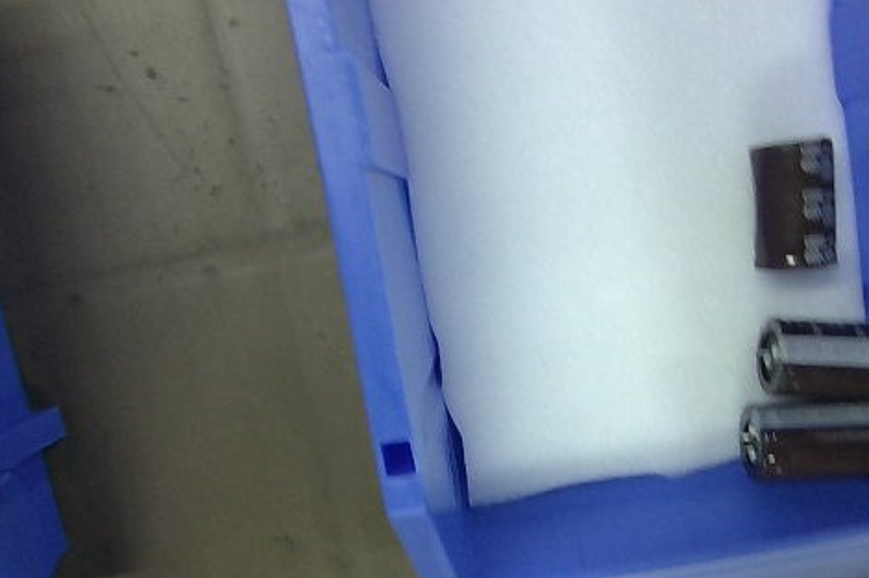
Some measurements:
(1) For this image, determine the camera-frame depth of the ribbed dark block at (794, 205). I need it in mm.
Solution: 315 millimeters.
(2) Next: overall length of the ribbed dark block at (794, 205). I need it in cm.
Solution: 4.6 centimeters.
